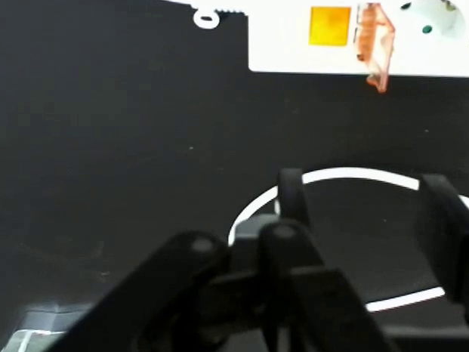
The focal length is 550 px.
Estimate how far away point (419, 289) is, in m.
0.461
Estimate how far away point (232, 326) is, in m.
0.120
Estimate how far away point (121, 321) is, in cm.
9.5
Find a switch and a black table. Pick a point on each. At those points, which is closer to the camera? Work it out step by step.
Switch: at (330, 26), depth ≈ 27.4 cm
Black table: at (4, 121), depth ≈ 35.9 cm
Comparison: 27.4 < 35.9
Closer to the camera: switch
